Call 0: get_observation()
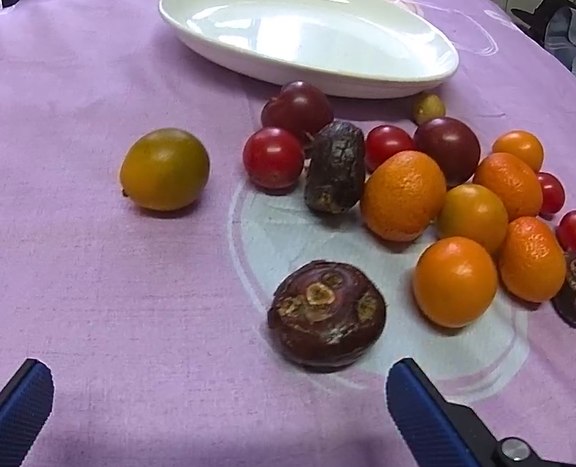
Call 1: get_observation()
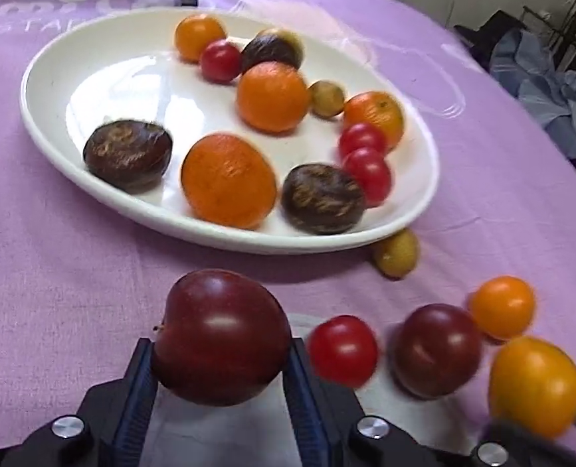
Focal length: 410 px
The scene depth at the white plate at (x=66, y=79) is 21.5 centimeters.
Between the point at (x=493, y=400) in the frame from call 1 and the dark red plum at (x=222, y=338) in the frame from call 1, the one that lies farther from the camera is the point at (x=493, y=400) in the frame from call 1.
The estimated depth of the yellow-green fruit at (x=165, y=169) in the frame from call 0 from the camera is 16.5 centimeters.
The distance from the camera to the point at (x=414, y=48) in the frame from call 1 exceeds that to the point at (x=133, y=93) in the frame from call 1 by 22.4 centimeters.
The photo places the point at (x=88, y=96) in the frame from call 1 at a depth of 22.0 centimeters.
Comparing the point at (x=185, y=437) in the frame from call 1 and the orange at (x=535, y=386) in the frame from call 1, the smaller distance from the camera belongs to the orange at (x=535, y=386) in the frame from call 1.
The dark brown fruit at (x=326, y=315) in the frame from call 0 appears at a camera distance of 13.8 centimeters.
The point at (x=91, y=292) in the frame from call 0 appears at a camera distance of 15.0 centimeters.
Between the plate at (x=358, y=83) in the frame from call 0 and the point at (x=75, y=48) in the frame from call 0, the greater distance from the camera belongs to the point at (x=75, y=48) in the frame from call 0.
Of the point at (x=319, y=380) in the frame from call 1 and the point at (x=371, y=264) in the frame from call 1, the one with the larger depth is the point at (x=371, y=264) in the frame from call 1.
